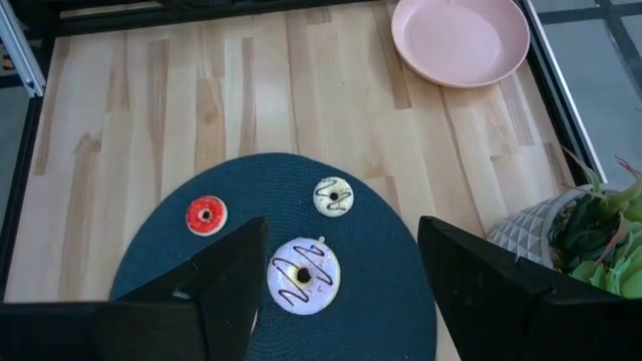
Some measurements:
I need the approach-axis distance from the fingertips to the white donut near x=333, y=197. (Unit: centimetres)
About 27.6 centimetres along the axis.
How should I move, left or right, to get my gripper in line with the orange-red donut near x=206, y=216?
Hmm, left.
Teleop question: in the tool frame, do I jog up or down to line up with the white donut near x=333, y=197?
For pointing at the white donut near x=333, y=197, the required vertical shift in the tool frame is down.
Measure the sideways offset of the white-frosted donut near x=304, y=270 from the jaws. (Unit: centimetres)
From here, 2.8 centimetres left.
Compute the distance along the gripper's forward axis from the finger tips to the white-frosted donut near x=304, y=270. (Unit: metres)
0.218 metres ahead.
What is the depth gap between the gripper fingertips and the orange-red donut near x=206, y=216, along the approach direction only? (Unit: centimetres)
26.3 centimetres forward.
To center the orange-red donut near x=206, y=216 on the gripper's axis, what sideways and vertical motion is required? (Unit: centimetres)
The gripper should go 15.0 centimetres left and 12.8 centimetres down.
